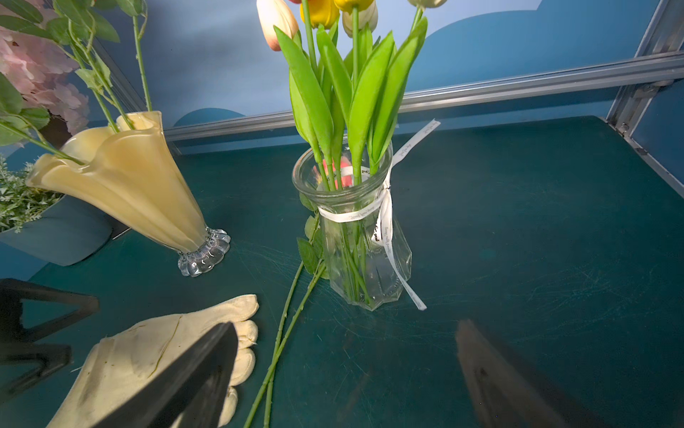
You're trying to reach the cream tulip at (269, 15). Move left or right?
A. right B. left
B. left
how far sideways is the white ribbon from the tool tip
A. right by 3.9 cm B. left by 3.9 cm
A. right by 3.9 cm
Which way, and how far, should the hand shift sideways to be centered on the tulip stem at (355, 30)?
right by 0.8 cm
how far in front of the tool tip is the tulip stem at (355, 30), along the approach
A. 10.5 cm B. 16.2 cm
B. 16.2 cm
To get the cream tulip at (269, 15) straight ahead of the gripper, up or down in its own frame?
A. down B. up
B. up
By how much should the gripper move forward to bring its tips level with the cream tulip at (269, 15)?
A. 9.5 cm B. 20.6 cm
B. 20.6 cm
